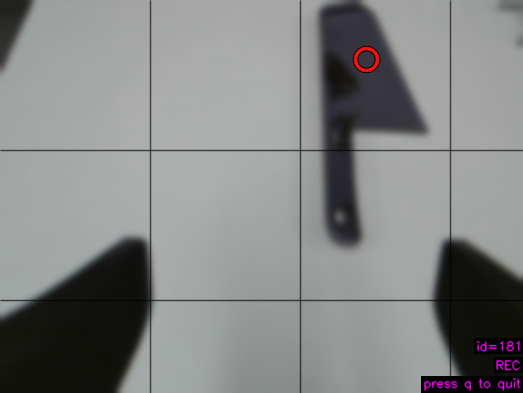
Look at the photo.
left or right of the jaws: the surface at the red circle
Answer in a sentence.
Relative to the gripper, the surface at the red circle is on the right.

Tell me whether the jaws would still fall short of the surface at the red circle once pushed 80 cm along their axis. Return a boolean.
False

